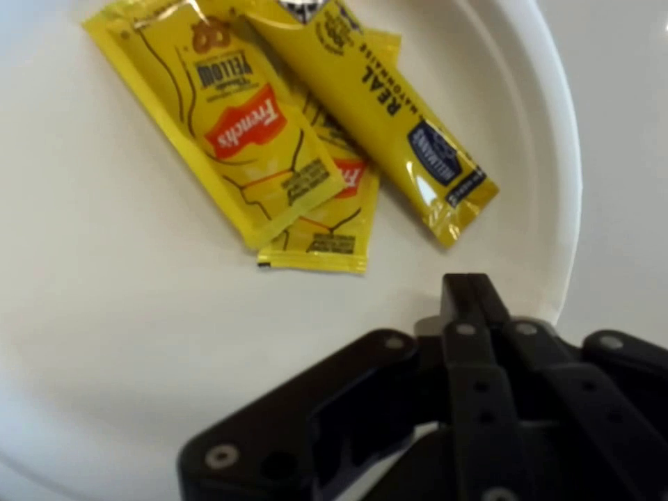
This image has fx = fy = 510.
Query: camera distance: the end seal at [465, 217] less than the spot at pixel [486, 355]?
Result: No
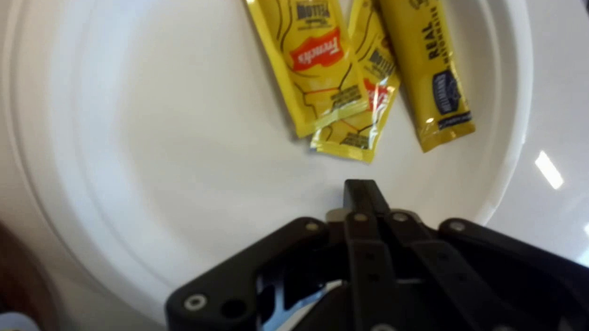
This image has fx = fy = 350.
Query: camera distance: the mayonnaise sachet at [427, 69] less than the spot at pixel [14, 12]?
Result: No
